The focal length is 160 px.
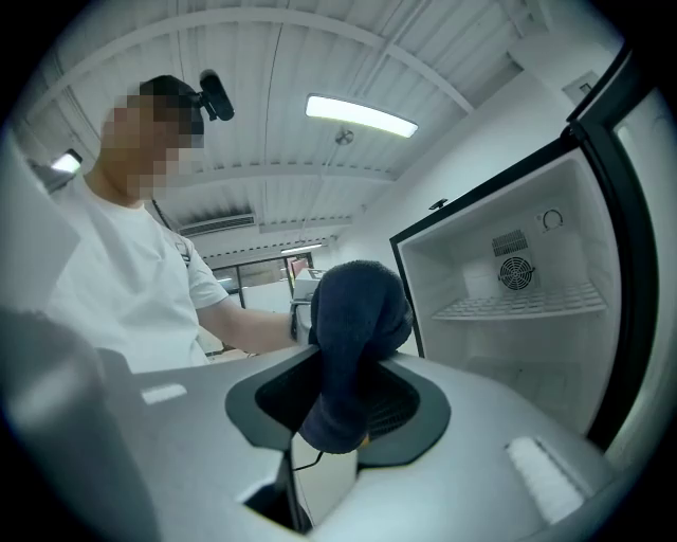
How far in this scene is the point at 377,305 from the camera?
87 mm

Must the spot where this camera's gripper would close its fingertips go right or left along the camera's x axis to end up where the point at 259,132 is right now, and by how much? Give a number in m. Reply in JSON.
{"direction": "left", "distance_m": 0.887}

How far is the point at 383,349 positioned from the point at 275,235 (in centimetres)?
439.3

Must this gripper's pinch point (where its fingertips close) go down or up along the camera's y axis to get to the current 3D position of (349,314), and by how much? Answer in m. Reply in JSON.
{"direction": "up", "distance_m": 0.028}

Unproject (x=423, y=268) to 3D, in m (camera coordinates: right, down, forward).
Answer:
(0.210, 0.000, 0.382)

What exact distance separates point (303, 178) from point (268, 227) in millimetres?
1832

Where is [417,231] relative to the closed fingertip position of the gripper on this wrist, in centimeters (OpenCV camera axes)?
(16.6, -13.1, 20.6)

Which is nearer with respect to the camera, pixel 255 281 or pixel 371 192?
pixel 371 192

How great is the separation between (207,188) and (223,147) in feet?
2.64

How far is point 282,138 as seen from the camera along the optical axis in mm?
1497

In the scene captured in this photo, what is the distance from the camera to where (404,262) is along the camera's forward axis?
0.37m

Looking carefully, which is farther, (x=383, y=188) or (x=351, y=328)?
(x=383, y=188)

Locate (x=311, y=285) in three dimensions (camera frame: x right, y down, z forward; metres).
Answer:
(-0.043, 0.024, 0.224)

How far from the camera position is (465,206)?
0.685ft

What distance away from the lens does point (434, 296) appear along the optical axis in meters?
0.38

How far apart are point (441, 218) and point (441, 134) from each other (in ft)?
8.76

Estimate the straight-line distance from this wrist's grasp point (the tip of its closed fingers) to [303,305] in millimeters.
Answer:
102

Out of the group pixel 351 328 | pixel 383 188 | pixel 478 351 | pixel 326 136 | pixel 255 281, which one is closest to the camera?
pixel 351 328

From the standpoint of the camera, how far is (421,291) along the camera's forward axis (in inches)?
14.39

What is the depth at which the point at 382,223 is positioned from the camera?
10.622ft

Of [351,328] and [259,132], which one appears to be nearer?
[351,328]

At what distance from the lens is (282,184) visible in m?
2.32

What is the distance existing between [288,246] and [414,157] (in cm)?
407.3

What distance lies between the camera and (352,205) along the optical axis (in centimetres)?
365.2

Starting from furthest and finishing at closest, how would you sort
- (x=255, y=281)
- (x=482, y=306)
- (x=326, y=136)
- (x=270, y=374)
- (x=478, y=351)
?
(x=255, y=281) → (x=326, y=136) → (x=478, y=351) → (x=482, y=306) → (x=270, y=374)

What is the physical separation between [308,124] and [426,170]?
183.1cm

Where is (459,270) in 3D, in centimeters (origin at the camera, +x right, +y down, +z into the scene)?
(35.8, 0.7, 42.1)
